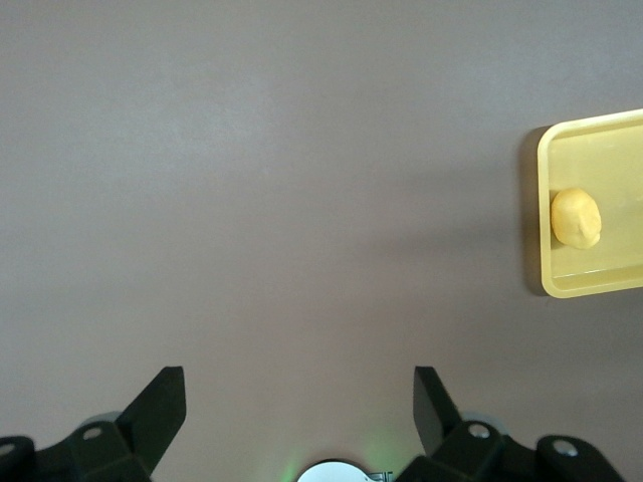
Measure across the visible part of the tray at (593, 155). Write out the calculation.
Real span ≈ 26.2 cm
Edges: (590, 117), (590, 293)
Span in the image = 293 - 117 = 176 px
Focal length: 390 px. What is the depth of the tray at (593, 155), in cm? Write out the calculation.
Depth = focal length · real span / span in the image = 390 · 26.2 / 176 = 58.1 cm
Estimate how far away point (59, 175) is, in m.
0.585
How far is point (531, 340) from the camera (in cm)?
63.2
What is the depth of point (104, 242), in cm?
60.9
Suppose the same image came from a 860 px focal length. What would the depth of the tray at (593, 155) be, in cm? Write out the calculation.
Depth = focal length · real span / span in the image = 860 · 26.2 / 176 = 128.0 cm
